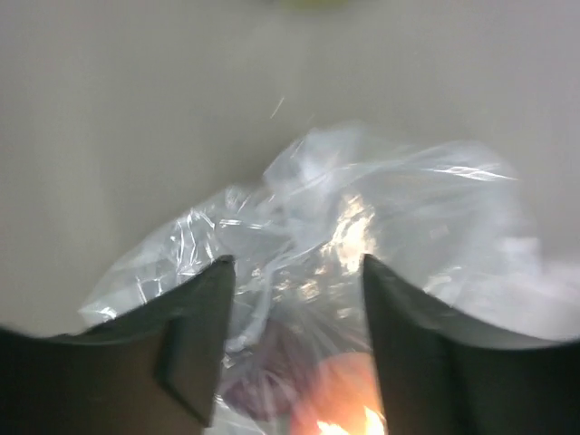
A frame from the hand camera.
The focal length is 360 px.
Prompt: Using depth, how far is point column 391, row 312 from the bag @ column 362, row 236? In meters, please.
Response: approx. 0.150 m

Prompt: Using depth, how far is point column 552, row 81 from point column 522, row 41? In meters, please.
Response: approx. 0.043 m

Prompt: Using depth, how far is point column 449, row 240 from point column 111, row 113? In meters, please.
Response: approx. 0.246 m

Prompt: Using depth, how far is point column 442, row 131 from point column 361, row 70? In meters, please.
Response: approx. 0.078 m

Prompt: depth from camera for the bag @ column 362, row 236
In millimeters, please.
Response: approx. 247 mm

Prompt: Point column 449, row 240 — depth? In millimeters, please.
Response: approx. 266 mm

